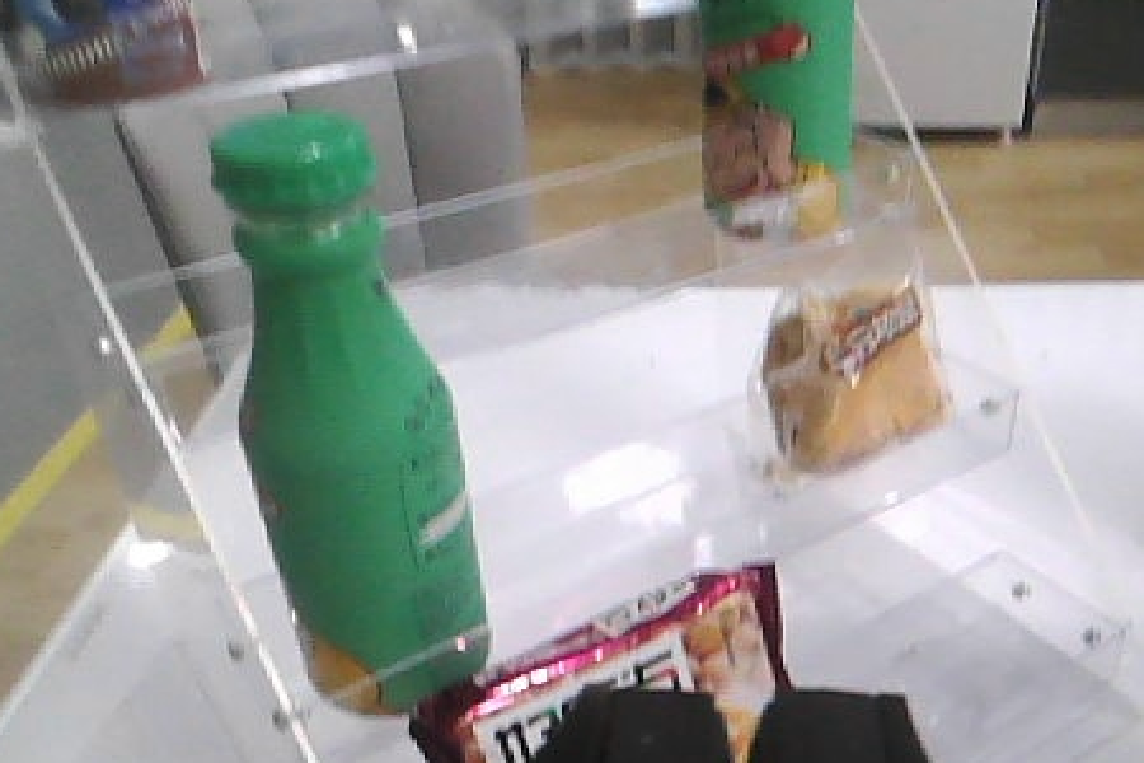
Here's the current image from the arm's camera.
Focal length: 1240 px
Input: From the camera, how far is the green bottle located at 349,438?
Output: about 37.2 cm
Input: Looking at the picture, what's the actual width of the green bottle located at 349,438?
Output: about 6.2 cm
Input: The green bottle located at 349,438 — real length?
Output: about 19.5 cm
